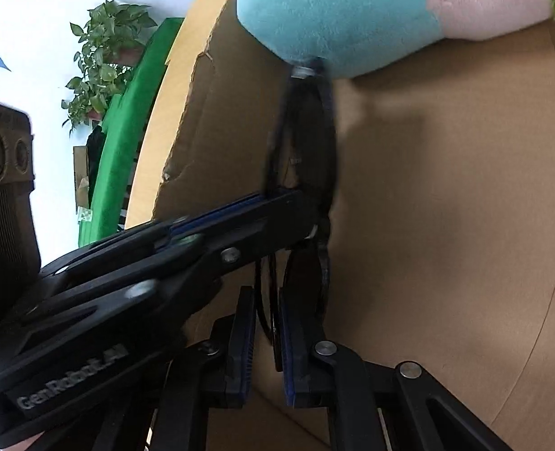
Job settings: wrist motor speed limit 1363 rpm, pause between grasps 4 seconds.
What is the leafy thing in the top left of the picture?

A potted plant

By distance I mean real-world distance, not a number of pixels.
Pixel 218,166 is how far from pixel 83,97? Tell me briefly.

About 207.6 cm.

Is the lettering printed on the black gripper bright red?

No, the lettering on the gripper is grey.

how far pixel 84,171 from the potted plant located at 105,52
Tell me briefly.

Around 64.0 cm.

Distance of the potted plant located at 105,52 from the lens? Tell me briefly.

Around 71.8 cm.

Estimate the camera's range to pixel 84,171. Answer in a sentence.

The camera is 112.3 cm from pixel 84,171.

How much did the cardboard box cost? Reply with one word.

Unknown

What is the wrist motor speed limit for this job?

The wrist motor speed limit is 1363 rpm.

